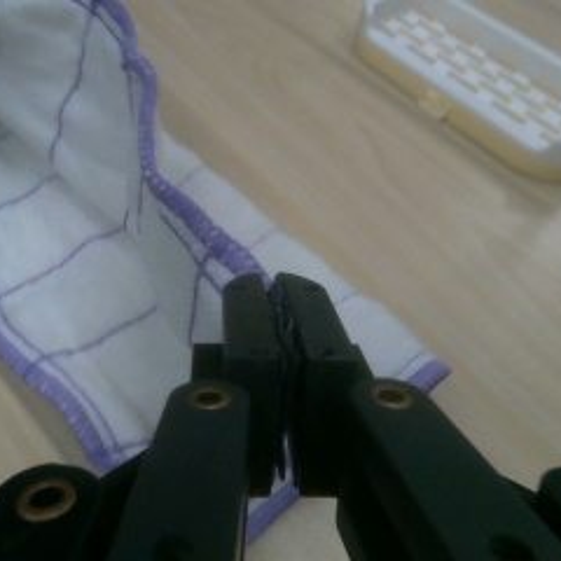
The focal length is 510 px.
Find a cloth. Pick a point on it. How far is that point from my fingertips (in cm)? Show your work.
Where the fingertips would meet: pixel (261, 310), depth ≈ 11.2 cm
Cloth: pixel (99, 234), depth ≈ 22.4 cm
Ahead = object depth − fingertip depth = 22.4 − 11.2 = 11.2 cm
Right of the fingertips ≈ -6.2 cm
Down from the fingertips ≈ -2.7 cm
Total distance = √(ahead² + right² + down²) = √(11.2² + (-6.2)² + (-2.7)²) = 13.1 cm
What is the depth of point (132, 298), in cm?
21.0
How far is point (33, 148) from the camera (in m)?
0.234
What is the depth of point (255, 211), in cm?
24.1
